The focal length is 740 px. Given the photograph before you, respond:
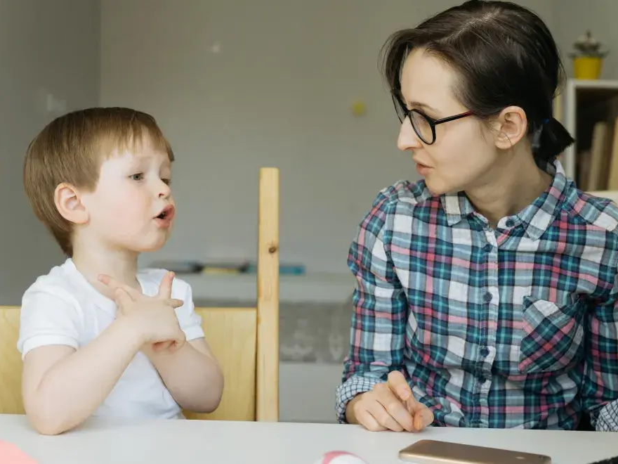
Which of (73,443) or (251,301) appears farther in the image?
(251,301)

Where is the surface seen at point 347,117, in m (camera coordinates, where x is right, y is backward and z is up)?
(0.22, -4.14, 0.65)

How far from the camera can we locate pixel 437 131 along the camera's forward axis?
0.99 meters

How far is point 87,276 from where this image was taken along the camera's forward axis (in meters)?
0.94

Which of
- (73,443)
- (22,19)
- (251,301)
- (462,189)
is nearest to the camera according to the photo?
(73,443)

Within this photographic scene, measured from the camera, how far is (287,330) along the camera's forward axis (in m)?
3.42

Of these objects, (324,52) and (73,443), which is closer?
(73,443)

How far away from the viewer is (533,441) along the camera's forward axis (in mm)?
666

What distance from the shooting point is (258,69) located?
4.14m

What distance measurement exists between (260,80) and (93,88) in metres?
0.90

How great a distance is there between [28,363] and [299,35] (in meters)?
3.56

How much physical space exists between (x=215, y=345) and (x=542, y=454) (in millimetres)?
477

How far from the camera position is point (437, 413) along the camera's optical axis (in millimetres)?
1050

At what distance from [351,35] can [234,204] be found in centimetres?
115

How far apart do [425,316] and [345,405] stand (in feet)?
0.59

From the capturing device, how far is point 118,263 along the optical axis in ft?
3.12

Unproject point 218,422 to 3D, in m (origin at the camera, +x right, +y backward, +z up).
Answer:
(-0.09, -0.72, -0.19)

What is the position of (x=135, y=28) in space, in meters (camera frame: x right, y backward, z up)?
(-0.97, -4.13, 1.13)

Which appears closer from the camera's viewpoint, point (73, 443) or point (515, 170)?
point (73, 443)

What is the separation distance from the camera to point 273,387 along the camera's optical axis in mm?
938

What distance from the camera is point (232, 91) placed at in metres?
4.15

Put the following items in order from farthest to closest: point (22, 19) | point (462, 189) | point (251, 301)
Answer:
point (251, 301) → point (22, 19) → point (462, 189)

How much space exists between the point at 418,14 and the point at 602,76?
4.79 feet
